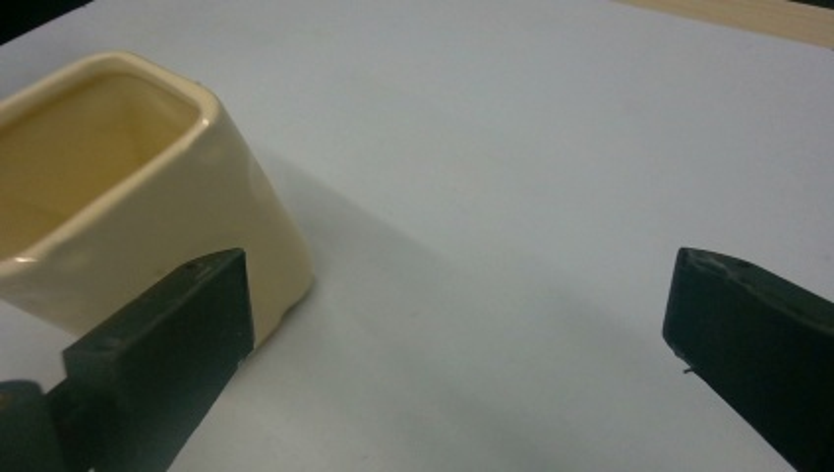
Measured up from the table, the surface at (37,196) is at 8.0 centimetres.
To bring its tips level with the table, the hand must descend 9.2 centimetres.
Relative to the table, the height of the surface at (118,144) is 8.3 centimetres.
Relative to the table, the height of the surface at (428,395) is 0.0 centimetres.
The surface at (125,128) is 8.8 centimetres above the table.
